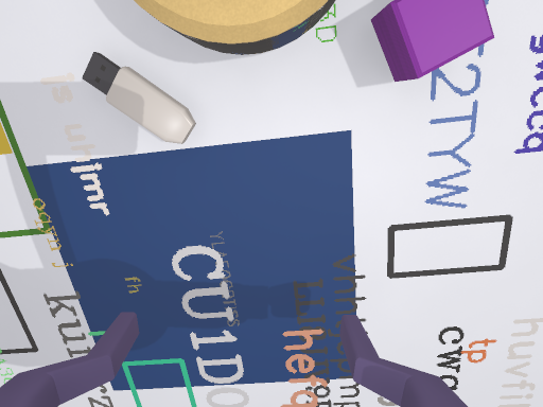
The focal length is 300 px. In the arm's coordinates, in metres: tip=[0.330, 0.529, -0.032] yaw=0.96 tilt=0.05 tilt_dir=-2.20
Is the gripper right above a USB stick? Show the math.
USB stick: pixel (140, 100)
Where the gripper would land: (248, 280)
Error right in the image ≈ -0.043 m
Error up in the image ≈ 0.089 m
Image right, in the arm's axes = (cos(yaw), sin(yaw)) = (cos(0.96), sin(0.96)) = (0.574, 0.819)
Image up, in the arm's axes = (-sin(yaw), cos(yaw)) = (-0.819, 0.574)
Move = error right × image right + error up × image up = -0.043 × (0.574, 0.819) + 0.089 × (-0.819, 0.574) = (-0.098, 0.016) m
Target = tip + move = (0.330, 0.529) + (-0.098, 0.016) = (0.232, 0.545) m
Length of the move = √((-0.098)² + 0.016²) = 0.099 m
Lined up (within 0.02 m)? 0.099 ≥ 0.02, so no
